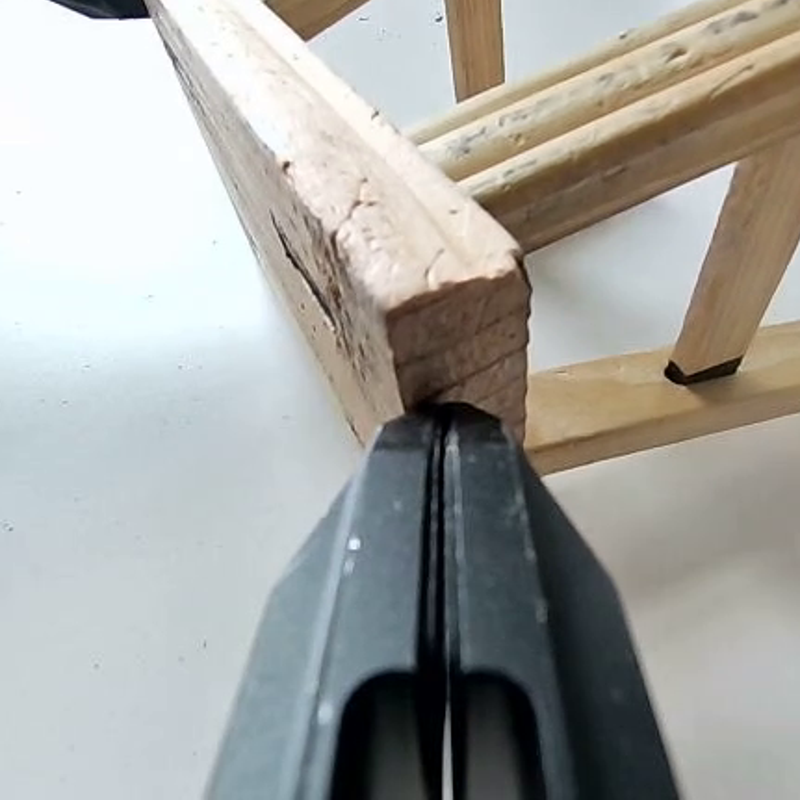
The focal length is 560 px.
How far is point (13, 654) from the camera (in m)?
0.19
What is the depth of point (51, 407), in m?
0.25
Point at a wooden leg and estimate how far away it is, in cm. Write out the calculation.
Location: (472, 21)
Edge pixels: (445, 12), (501, 9)
Size in the image = √((501 - 445)² + (12 - 9)²) = 56 px
Real size ≈ 2.4 cm
Distance from the camera = focal length · real size / size in the image = 560 · 2.4 / 56 = 24.0 cm
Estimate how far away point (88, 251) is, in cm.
30.2
